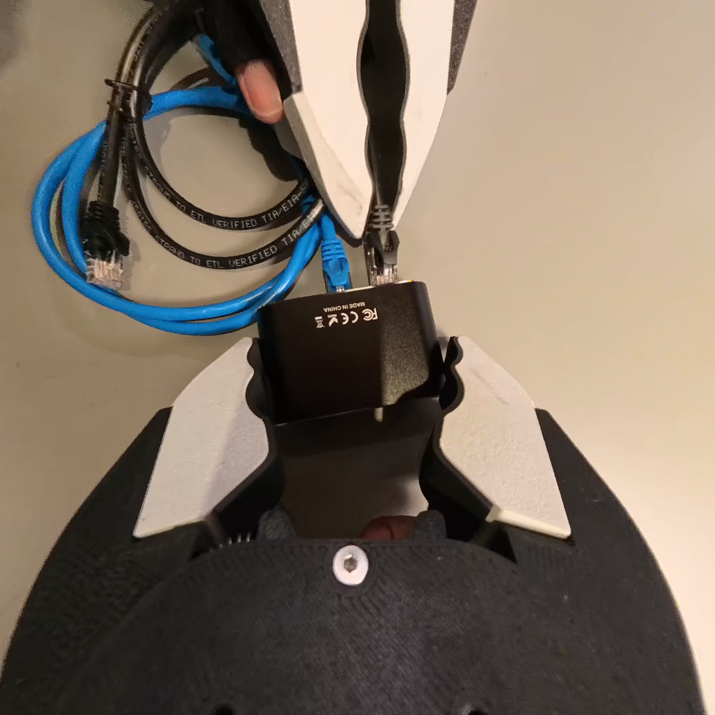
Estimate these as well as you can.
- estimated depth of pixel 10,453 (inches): 5.2
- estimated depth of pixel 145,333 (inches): 5.7
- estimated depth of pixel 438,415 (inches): 5.5
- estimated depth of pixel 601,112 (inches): 6.6
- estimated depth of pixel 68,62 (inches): 6.5
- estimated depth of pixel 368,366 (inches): 4.8
